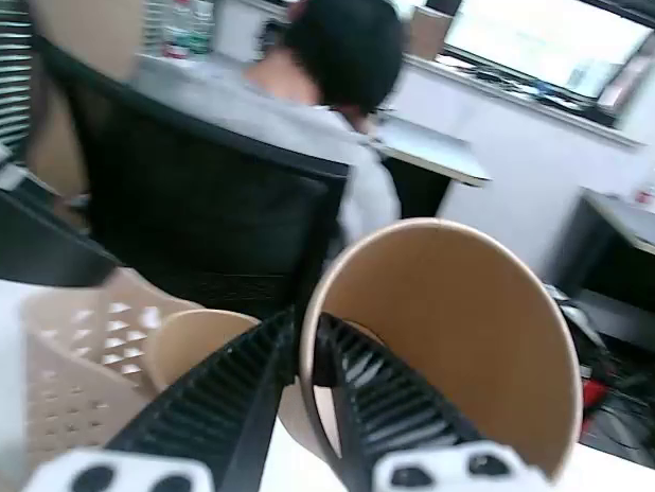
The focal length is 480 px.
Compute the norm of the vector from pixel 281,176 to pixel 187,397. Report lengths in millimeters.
564
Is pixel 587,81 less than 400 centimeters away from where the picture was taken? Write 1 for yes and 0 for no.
1
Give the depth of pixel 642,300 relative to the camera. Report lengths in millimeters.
2168
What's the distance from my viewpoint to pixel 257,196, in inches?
26.3
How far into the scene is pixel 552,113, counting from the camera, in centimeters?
199.2
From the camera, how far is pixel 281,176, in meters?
0.644
